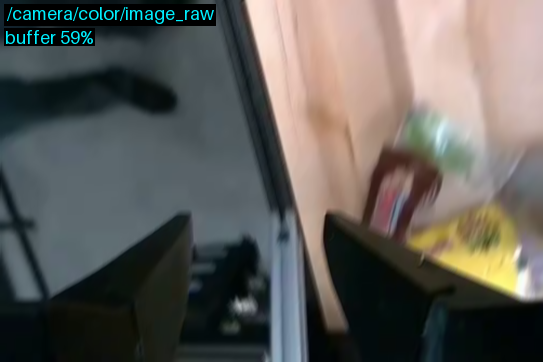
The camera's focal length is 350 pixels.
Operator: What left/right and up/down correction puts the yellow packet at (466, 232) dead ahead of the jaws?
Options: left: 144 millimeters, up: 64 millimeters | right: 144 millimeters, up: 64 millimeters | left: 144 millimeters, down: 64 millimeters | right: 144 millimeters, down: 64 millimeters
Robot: right: 144 millimeters, down: 64 millimeters
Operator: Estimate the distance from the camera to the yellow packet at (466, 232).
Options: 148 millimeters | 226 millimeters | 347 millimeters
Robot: 226 millimeters
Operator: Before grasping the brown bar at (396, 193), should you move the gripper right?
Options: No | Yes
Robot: Yes
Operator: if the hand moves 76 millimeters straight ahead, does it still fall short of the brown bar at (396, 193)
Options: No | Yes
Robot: Yes
